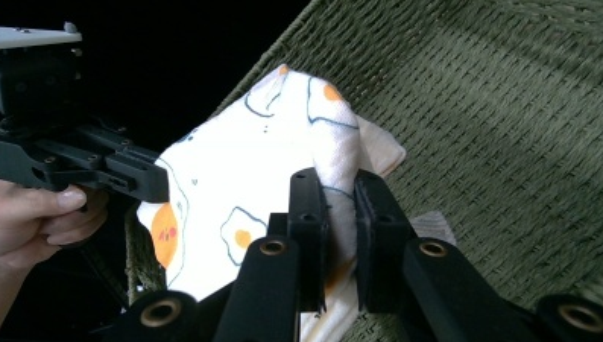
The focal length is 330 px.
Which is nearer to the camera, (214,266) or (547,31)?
(214,266)

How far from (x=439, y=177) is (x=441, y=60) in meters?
0.117

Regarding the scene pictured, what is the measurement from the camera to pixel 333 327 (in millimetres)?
97

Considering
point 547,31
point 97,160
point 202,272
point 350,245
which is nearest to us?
point 350,245

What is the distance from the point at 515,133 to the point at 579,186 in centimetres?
5.3

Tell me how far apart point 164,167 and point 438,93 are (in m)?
0.231

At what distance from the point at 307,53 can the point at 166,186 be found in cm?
16.4

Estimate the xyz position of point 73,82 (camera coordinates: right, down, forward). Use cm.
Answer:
(-15.9, -6.1, 22.7)

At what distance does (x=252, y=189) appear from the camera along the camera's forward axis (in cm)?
15.1

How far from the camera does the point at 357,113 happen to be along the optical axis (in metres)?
0.337

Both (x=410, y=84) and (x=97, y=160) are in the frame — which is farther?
(x=410, y=84)

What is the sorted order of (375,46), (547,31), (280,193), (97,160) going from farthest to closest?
1. (375,46)
2. (547,31)
3. (97,160)
4. (280,193)

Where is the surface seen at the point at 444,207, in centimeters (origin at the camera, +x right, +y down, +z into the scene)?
(10.6, 2.7, 24.5)

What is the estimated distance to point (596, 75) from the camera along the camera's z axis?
0.218 metres

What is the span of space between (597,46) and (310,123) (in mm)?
226

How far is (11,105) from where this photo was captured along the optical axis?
0.200m

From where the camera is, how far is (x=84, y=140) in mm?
221

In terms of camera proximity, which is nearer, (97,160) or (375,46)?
(97,160)

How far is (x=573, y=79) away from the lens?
0.224 metres

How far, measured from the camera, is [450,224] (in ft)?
0.780

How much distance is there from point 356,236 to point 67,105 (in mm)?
235

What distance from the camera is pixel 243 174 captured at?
0.529 ft

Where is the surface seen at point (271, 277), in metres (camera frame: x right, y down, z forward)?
(-0.006, 0.021, 0.064)
